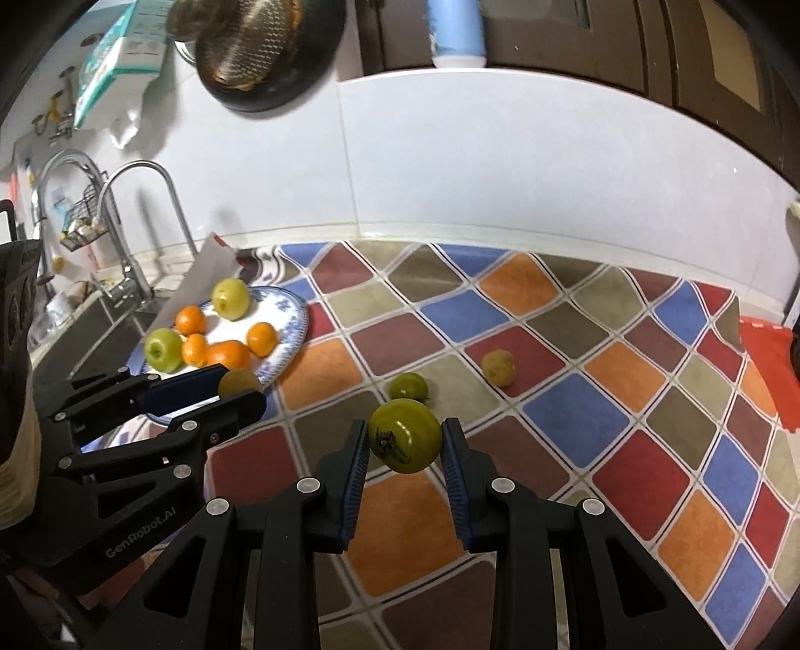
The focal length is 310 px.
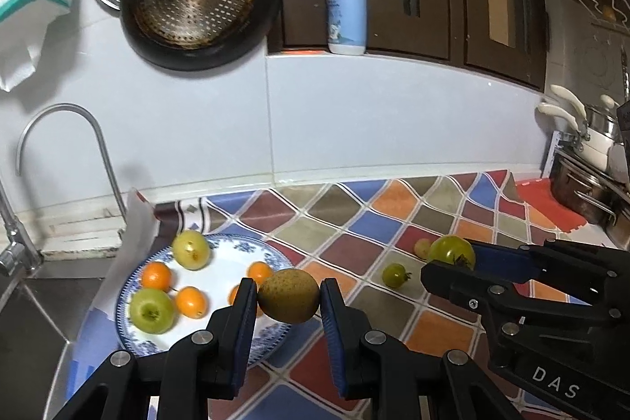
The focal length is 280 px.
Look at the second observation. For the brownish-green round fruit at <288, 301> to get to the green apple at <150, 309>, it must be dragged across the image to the left.
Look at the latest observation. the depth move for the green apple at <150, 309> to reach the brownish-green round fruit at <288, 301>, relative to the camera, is closer
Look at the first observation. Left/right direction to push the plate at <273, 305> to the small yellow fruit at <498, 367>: right.
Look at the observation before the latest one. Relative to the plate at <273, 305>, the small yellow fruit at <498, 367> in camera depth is closer.
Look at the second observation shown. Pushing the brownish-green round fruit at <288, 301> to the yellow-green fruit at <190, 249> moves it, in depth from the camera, farther
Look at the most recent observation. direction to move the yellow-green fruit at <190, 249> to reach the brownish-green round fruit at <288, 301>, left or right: right
